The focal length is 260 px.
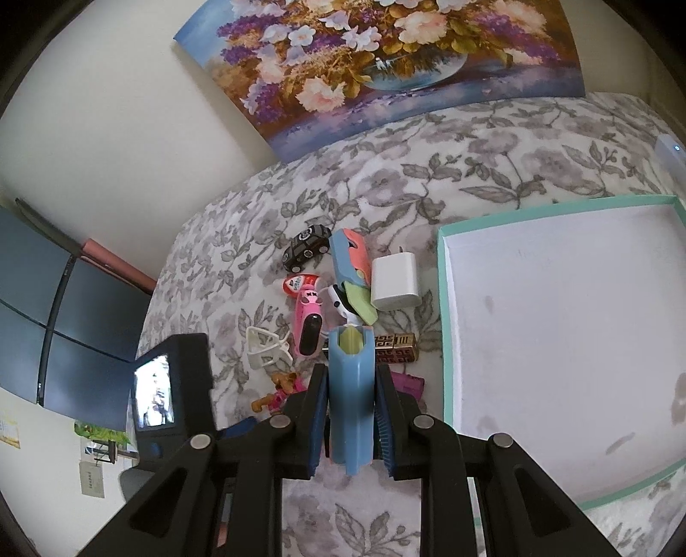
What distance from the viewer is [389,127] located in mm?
355

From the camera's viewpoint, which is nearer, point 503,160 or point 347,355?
point 347,355

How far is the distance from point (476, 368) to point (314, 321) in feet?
0.466

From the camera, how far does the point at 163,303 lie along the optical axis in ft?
1.841

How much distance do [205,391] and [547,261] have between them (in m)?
0.267

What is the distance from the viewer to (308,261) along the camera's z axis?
12.64 inches

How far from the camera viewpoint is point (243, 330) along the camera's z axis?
0.336 m

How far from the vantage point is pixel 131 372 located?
14.7 cm

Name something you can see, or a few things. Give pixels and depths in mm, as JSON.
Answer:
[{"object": "blue clip", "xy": [350, 403], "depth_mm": 102}, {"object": "gold-and-black case", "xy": [392, 346], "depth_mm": 202}, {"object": "teal-rimmed white tray", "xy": [446, 300], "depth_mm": 189}]

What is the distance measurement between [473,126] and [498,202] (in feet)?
0.498

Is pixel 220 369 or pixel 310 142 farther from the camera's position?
pixel 310 142

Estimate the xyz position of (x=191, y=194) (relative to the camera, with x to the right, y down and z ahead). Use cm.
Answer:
(-48.4, -33.2, 66.0)

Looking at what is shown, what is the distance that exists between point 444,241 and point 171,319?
553mm

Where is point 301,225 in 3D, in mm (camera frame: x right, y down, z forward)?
(-66, -108, 357)

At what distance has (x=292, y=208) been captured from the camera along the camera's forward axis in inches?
15.36

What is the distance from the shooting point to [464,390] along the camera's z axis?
17.7cm

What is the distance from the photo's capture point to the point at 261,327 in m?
0.319

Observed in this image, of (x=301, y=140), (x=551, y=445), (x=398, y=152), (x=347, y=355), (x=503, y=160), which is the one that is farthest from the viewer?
(x=301, y=140)
